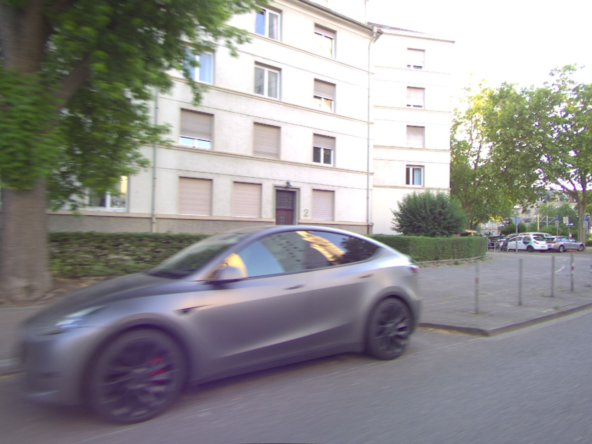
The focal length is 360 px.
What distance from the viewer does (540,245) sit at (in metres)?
33.1

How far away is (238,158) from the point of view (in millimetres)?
17925

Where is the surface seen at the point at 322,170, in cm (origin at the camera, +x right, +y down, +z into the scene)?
(149, -282, 2080)

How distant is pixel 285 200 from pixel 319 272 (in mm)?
16766

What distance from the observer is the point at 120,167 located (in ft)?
26.7

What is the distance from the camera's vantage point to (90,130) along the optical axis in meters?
7.87

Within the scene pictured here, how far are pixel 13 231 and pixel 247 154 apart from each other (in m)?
12.6

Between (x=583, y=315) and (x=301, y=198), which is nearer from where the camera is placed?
(x=583, y=315)

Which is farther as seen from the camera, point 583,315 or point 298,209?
point 298,209

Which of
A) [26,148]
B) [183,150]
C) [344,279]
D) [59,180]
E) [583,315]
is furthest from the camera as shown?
[183,150]

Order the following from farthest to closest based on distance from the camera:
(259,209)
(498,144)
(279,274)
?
1. (498,144)
2. (259,209)
3. (279,274)

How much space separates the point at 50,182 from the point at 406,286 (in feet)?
26.6

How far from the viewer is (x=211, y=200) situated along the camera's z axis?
17.2 m

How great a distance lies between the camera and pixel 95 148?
25.8ft

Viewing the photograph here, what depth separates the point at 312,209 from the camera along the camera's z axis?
813 inches

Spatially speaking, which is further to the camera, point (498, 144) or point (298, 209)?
point (498, 144)

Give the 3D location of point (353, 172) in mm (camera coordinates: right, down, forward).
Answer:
(3424, -2877, 22134)

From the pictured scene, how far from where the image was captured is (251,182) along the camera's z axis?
1854cm

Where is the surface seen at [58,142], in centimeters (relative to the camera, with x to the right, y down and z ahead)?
(-464, -149, 693)

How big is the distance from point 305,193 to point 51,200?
1307 centimetres

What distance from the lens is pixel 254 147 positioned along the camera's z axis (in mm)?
18662

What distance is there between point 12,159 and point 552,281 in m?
13.3

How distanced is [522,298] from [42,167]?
9.81 metres
